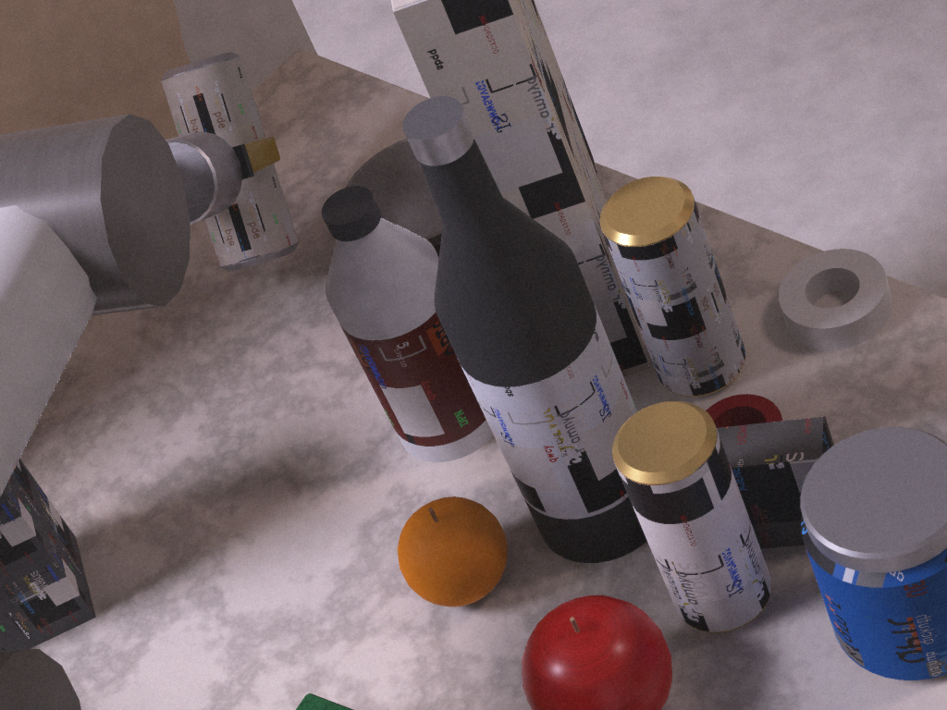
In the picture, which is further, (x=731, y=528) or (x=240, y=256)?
(x=240, y=256)

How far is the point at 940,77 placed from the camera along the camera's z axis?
2.322 meters

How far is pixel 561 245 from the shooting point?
1.124 metres

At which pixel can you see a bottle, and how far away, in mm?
(527, 345), 1111 mm

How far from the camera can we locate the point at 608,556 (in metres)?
1.230

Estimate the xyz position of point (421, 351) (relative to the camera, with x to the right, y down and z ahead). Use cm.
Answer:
(-2.9, -0.2, 125.7)

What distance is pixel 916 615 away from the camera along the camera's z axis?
107.4cm

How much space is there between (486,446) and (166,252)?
9.74 inches

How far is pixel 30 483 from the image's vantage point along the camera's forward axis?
1.321 meters

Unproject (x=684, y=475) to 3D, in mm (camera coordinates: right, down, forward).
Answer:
(102, 59, 1084)

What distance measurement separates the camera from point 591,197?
1.292 meters

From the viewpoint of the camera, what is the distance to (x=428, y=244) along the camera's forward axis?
125.6 centimetres

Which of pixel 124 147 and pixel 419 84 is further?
pixel 419 84

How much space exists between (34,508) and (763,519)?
424 millimetres

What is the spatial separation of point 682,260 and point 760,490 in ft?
0.447

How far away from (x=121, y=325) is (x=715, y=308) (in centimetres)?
44.7

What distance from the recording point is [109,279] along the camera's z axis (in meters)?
1.127

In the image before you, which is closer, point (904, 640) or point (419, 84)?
point (904, 640)
